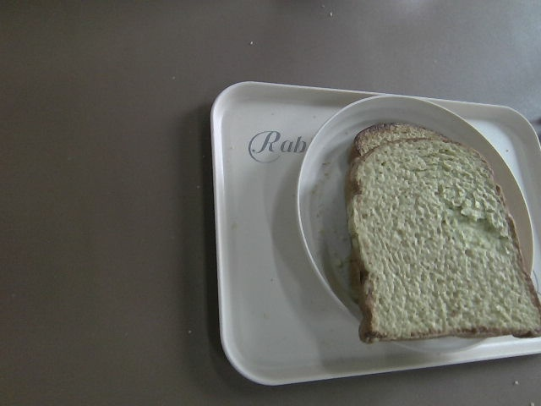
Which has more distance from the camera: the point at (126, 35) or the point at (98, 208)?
point at (126, 35)
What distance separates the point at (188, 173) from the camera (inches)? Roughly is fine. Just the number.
11
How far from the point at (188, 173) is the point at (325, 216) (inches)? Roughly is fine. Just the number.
4
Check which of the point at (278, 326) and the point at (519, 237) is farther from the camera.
point at (519, 237)
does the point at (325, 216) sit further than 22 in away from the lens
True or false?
False.
